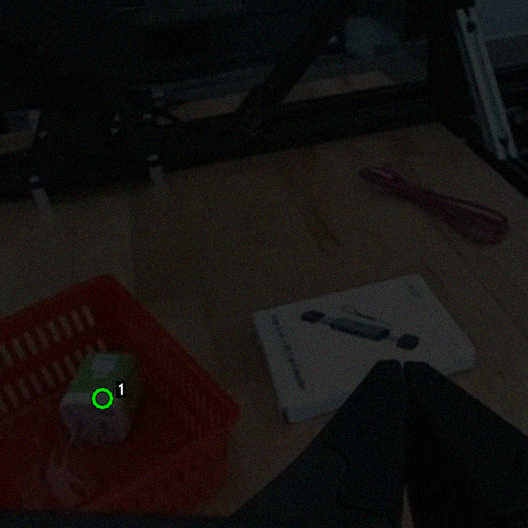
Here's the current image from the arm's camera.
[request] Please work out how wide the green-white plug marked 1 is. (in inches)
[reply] 1.5 inches
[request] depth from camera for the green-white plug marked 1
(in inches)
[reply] 12.7 inches
